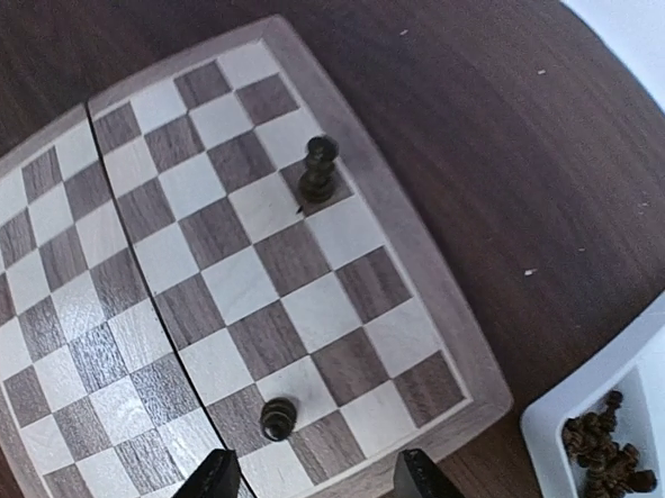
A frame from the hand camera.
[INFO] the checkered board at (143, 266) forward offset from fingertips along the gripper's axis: 4 inches.
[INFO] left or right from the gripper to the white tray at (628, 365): Right.
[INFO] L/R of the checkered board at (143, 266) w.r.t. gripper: Left.
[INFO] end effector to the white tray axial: 3 inches.
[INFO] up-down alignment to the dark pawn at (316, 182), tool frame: 2 inches up.
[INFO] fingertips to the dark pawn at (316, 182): 5 inches.
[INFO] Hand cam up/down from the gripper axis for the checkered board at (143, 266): Up.
